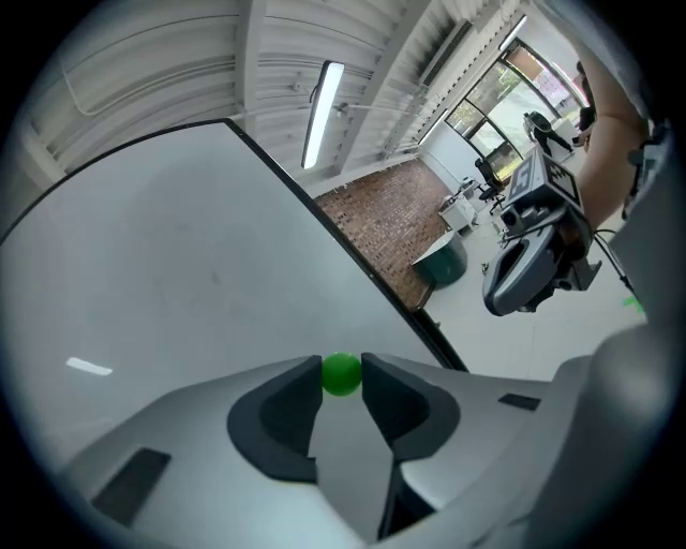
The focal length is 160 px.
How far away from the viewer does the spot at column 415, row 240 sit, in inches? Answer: 130.9 in.
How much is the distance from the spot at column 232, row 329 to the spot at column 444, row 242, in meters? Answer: 3.396 m.
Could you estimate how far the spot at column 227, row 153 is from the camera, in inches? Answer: 9.9 in.
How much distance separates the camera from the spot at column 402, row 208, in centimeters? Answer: 349.4 cm.
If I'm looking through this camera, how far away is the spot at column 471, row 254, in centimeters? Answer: 279.7 cm.
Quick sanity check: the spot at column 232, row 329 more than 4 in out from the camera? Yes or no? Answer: Yes.
